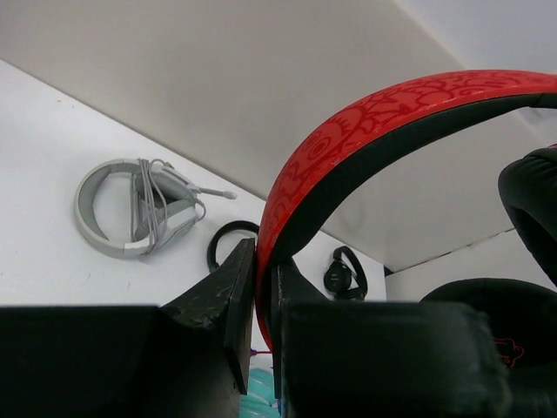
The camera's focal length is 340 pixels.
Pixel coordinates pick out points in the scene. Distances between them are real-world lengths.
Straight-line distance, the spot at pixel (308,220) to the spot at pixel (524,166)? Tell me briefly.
About 9.2 cm apart.
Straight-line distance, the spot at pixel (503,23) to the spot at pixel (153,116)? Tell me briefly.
About 60.3 cm apart.
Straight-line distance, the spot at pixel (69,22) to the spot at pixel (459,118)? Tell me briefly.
About 63.8 cm apart.
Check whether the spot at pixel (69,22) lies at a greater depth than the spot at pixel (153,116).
no
